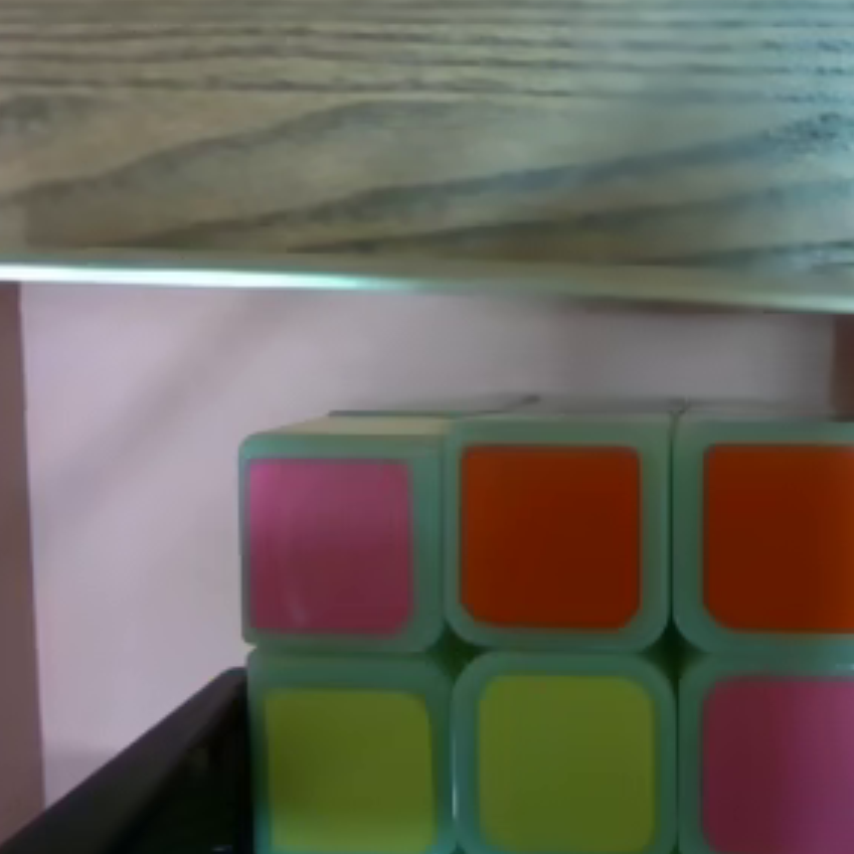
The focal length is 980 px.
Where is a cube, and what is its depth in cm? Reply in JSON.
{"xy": [565, 716], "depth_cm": 8.1}
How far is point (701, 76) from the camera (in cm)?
20.2
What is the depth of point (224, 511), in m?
0.23
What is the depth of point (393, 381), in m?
0.22
